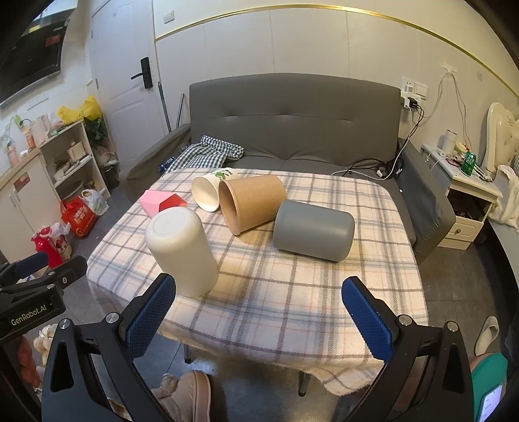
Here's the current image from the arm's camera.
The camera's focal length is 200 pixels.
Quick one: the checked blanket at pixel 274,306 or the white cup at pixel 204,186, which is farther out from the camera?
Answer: white cup
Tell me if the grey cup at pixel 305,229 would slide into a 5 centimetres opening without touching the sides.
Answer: no
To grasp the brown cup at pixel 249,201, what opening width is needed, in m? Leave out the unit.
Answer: 0.074
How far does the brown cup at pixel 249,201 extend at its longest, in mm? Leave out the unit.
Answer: 112
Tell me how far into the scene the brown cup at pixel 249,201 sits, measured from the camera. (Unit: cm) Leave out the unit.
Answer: 27.9
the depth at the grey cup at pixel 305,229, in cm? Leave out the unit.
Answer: 24.6
